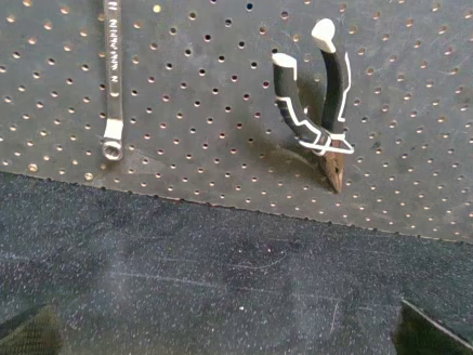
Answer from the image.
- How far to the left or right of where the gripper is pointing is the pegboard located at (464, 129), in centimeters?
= right: 20
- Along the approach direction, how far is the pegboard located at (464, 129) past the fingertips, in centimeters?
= 24
